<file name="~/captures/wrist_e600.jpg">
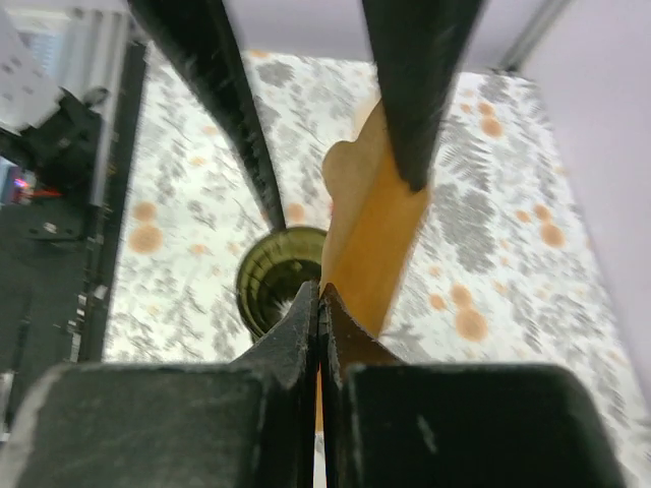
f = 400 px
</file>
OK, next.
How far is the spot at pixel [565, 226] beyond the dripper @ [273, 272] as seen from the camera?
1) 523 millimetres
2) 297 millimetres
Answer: 2) 297 millimetres
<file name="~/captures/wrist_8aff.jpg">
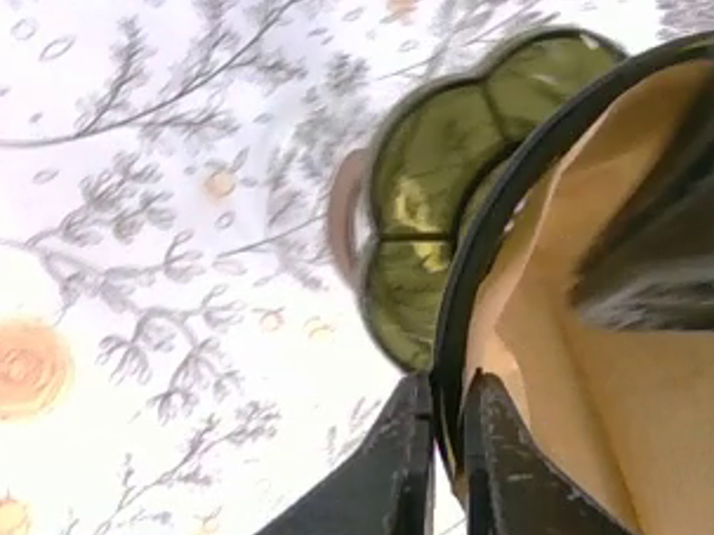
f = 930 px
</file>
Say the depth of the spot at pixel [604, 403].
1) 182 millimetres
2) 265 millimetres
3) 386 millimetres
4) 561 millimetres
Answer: 1) 182 millimetres
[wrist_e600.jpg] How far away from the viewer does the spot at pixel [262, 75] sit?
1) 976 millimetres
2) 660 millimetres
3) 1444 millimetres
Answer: 2) 660 millimetres
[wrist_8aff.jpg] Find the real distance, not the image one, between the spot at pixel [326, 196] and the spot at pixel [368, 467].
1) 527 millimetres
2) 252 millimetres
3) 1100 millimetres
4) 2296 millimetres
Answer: 2) 252 millimetres
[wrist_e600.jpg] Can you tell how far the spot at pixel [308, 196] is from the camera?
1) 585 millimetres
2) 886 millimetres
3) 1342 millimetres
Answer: 1) 585 millimetres
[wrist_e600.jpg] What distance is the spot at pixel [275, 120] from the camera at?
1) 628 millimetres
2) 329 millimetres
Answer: 1) 628 millimetres
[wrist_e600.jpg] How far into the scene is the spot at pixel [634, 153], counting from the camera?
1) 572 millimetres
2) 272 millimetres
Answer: 1) 572 millimetres
